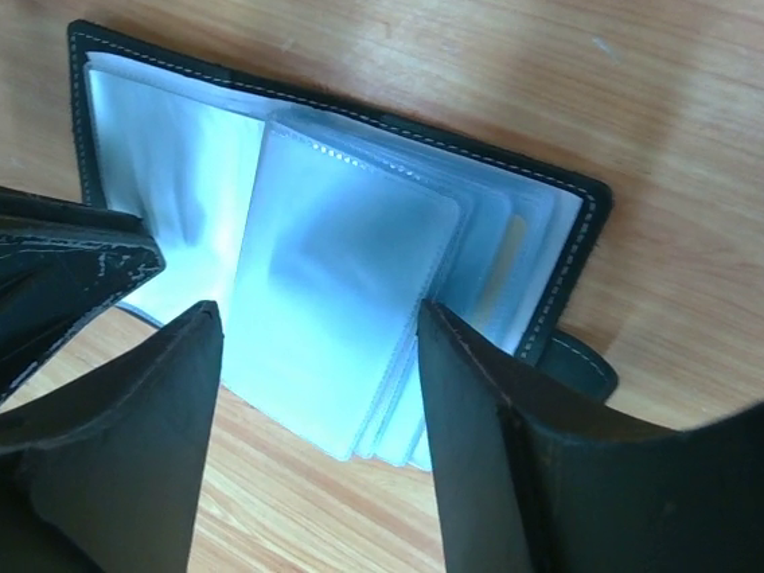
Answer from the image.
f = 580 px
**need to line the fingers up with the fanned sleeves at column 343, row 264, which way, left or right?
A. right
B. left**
A

